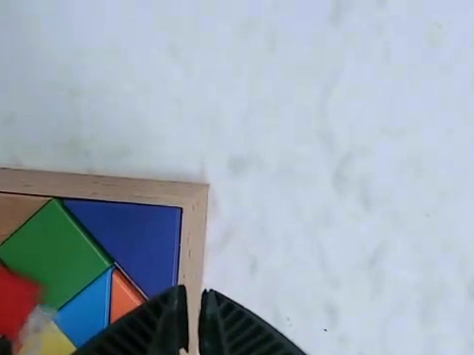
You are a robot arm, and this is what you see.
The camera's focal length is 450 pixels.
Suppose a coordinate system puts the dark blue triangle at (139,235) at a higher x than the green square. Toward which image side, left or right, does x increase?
Right.
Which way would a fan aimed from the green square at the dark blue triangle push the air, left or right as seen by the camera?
Right.
